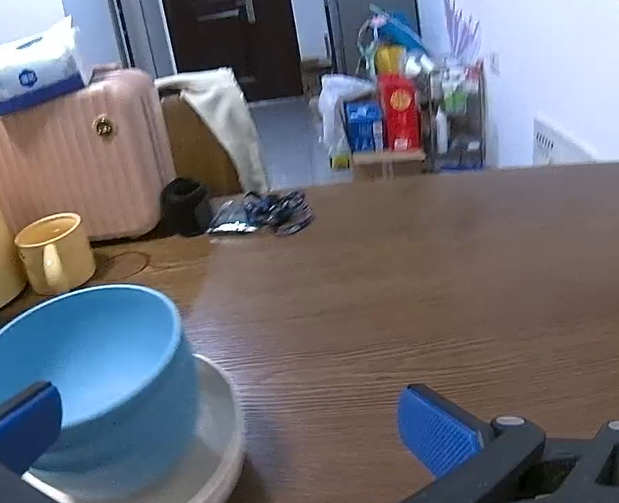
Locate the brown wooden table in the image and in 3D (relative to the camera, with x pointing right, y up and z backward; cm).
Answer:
[474, 285], at (17.4, -3.5, -52.5)

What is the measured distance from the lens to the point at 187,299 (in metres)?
0.558

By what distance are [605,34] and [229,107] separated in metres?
0.950

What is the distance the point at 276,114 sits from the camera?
4.343 metres

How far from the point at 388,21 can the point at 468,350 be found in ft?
8.182

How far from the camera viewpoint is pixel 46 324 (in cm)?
33.8

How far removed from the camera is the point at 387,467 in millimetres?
339

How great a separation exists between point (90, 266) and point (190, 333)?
212mm

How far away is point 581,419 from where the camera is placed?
1.142 ft

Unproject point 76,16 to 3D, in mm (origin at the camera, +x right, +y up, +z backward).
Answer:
(-1260, 1342, -2473)

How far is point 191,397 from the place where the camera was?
29.9 centimetres

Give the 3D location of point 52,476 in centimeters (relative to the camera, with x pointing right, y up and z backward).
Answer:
(-14.5, -13.1, -25.1)

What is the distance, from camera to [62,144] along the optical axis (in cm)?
62.2

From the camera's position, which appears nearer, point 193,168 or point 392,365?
point 392,365

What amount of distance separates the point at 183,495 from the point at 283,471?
73mm

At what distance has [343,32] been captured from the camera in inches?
114.67

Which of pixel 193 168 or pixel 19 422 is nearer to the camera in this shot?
pixel 19 422

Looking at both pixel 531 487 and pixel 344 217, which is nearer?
pixel 531 487
